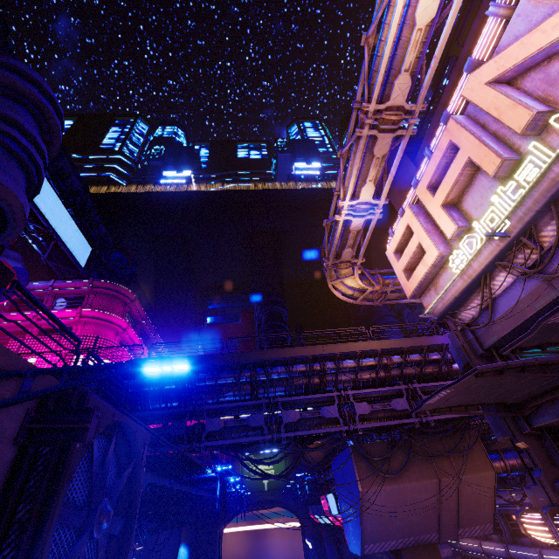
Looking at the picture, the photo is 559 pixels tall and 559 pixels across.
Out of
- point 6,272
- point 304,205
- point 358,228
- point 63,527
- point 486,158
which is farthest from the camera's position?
point 304,205

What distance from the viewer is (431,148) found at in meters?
13.3

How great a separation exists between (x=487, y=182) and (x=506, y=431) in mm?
9434

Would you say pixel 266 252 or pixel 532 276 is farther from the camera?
pixel 266 252

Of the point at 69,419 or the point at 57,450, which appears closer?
the point at 57,450

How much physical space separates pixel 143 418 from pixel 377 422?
15.7m

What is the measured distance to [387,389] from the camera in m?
19.9

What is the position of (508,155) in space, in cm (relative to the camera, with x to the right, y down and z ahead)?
(718, -390, 875)

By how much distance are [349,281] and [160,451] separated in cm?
1758

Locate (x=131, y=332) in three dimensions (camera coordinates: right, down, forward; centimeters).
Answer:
(-2058, 734, 3884)

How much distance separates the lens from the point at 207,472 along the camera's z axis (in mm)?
14734

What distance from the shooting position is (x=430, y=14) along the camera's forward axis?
33.3 feet

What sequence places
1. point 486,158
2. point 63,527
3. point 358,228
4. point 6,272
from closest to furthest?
point 63,527, point 486,158, point 6,272, point 358,228

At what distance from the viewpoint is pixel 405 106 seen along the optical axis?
12.5 m

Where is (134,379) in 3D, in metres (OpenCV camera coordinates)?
(-9.55, 6.57, 18.36)

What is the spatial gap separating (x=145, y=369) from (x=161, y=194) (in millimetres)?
79043

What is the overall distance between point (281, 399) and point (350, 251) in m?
11.3

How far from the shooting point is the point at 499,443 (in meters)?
22.7

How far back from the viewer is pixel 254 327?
7306 cm

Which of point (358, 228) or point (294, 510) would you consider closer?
point (358, 228)

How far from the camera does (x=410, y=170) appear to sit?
19344mm

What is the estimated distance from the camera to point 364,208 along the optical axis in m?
17.2

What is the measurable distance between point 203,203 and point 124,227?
20.1 metres
